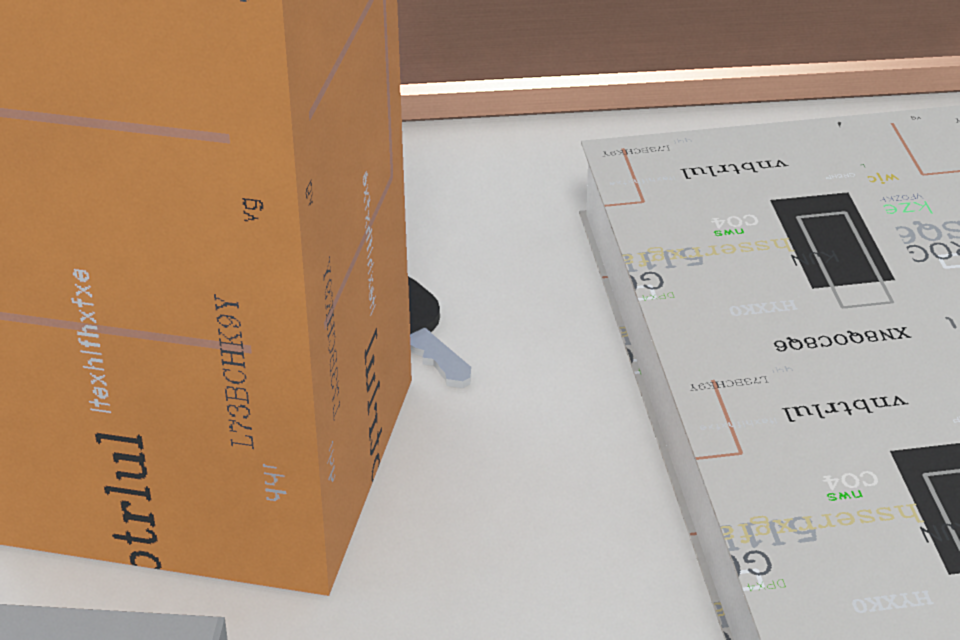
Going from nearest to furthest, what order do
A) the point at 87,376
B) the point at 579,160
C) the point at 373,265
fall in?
1. the point at 87,376
2. the point at 373,265
3. the point at 579,160

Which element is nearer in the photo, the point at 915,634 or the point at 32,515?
the point at 915,634

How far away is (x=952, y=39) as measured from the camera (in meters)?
0.566

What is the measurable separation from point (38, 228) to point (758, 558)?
15.2 cm

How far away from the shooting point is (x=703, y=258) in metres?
0.466

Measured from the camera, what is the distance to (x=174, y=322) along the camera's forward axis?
374mm

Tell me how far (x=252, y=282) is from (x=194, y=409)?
36 millimetres

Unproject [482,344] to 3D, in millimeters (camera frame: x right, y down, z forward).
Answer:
(1, 6, 478)

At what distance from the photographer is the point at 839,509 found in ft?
1.309

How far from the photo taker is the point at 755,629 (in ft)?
1.252

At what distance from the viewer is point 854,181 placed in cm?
49.1

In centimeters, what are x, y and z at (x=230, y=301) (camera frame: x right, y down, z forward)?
(-4.6, -0.3, 36.8)

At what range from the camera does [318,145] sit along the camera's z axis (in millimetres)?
359

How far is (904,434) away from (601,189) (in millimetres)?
109

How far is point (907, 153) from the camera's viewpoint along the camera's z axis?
50.0 cm

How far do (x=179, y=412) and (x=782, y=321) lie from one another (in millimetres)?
141

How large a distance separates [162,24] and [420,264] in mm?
178

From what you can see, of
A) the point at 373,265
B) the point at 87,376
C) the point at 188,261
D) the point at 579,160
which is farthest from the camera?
the point at 579,160

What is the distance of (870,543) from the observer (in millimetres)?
391

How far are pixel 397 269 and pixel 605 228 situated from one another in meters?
0.077

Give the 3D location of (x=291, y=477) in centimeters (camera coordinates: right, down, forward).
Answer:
(-3.7, 3.1, 39.3)

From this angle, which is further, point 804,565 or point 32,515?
point 32,515
